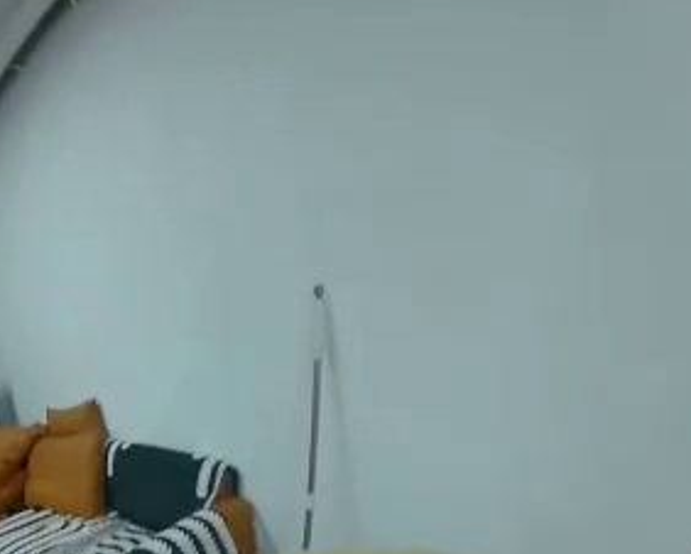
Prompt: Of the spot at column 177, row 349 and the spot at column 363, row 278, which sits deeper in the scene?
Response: The spot at column 177, row 349.

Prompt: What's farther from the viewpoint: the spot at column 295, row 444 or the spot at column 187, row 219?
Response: The spot at column 187, row 219.

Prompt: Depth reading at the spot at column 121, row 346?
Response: 47.3 inches.

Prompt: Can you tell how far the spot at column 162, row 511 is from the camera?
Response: 37.1 inches.

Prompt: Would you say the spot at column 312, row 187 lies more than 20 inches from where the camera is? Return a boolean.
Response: True

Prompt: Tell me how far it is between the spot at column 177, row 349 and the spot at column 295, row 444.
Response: 19.7 inches.

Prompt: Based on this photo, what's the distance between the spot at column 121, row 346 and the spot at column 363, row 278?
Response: 37.4 inches.

